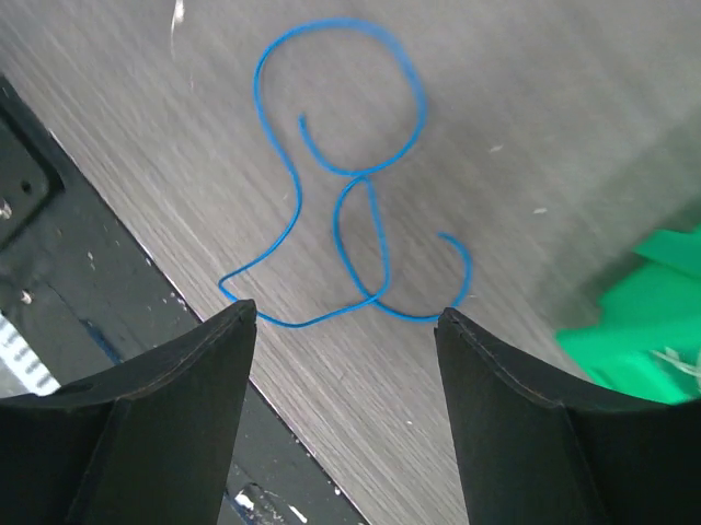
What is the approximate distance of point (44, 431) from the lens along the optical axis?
0.160 feet

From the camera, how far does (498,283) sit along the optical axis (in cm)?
20.2

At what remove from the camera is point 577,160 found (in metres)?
0.19

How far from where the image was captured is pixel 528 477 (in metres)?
0.07

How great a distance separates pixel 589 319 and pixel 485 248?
5.8cm

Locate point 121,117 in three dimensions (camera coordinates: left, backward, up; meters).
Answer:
(0.122, -0.224, 0.076)

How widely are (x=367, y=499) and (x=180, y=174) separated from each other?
0.20 meters

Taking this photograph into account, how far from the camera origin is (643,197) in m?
0.18

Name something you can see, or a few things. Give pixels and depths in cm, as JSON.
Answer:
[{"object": "green bin", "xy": [635, 339], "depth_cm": 14.2}]

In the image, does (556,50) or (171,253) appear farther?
(171,253)

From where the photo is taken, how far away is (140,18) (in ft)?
0.69

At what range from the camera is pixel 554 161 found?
18.7 centimetres

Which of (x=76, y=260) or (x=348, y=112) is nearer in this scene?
(x=348, y=112)

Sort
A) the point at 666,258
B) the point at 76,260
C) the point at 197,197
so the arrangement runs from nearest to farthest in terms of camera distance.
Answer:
1. the point at 666,258
2. the point at 197,197
3. the point at 76,260

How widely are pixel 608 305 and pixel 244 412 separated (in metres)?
0.19

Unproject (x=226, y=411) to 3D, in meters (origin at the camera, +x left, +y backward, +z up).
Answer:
(0.034, -0.117, -0.041)

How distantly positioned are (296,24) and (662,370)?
20.6cm

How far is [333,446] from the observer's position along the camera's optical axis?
0.23 metres
